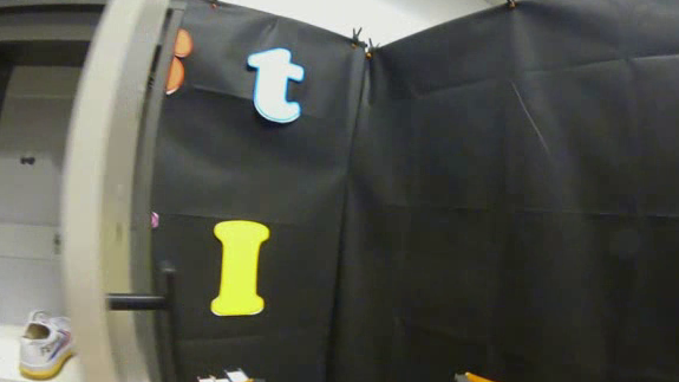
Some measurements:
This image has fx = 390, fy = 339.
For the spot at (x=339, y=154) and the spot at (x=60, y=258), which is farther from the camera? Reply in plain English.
That's the spot at (x=339, y=154).

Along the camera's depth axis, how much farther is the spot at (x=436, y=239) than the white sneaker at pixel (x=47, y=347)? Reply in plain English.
Looks like 55.0 cm.

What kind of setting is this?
An indoor area lined with black sheeting

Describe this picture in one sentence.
A tilted view shows black sheeting hung as a backdrop with colourful letter cutouts on it, including a blue t and a yellow I, beside a pale upright frame and a white shoe at the lower left.

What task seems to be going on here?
It isn't clear from this view, as nothing is seen being held or moved.

